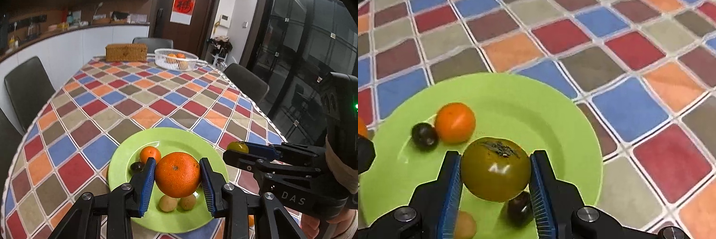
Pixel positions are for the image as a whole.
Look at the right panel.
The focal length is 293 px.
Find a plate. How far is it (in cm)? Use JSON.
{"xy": [553, 114], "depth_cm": 27.8}
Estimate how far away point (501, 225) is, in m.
0.215
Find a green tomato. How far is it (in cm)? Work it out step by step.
Location: (496, 176)
Opposite edges: (491, 202), (499, 138)
Size in pixels = √((499 - 491)² + (202 - 138)²) = 64 px
Real size ≈ 2.6 cm
Depth = focal length × real size / size in pixels = 293 × 2.6 / 64 = 11.9 cm
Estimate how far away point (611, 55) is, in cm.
35.3
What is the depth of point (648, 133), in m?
0.262
